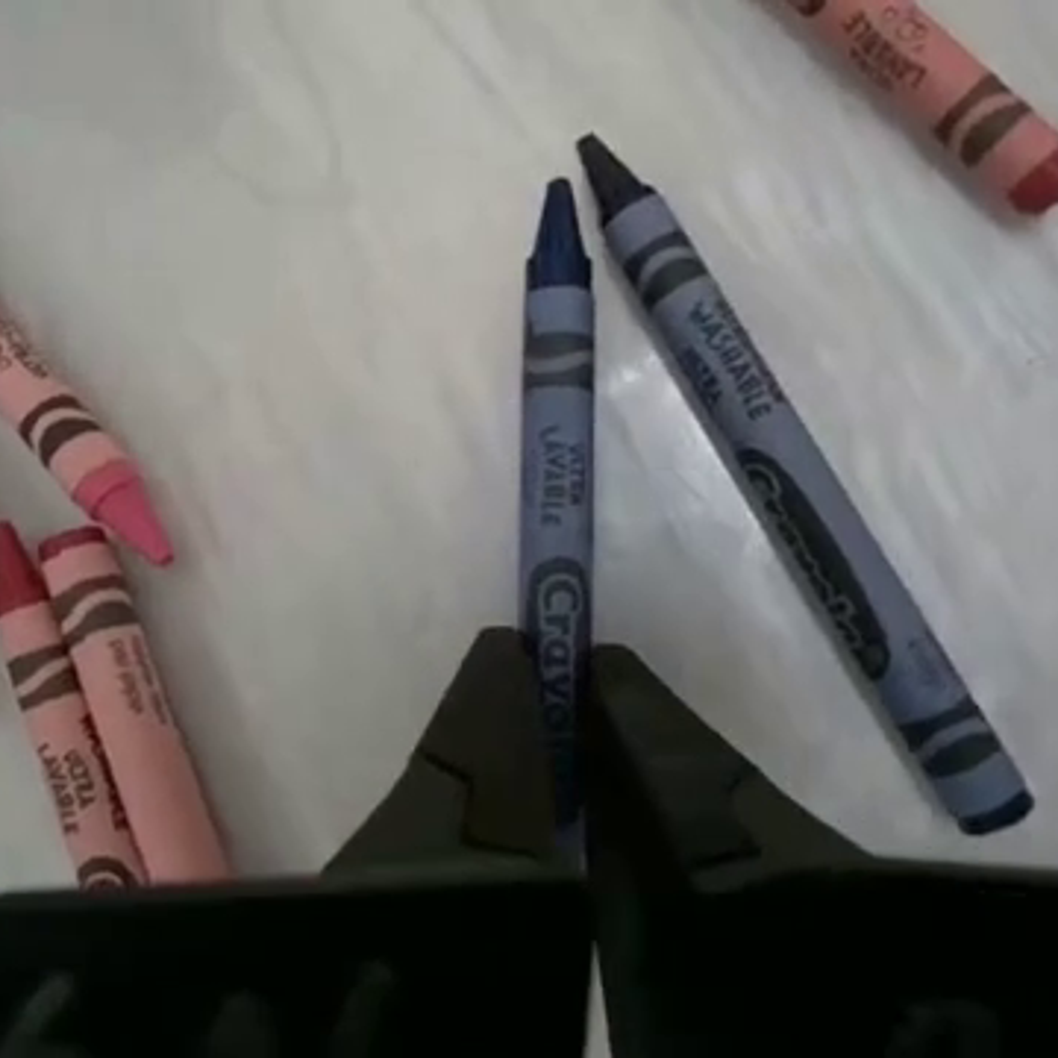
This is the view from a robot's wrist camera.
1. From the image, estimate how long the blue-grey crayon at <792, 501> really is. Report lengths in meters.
It's about 0.084 m long.
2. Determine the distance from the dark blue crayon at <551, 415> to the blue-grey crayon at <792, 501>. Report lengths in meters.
0.027 m
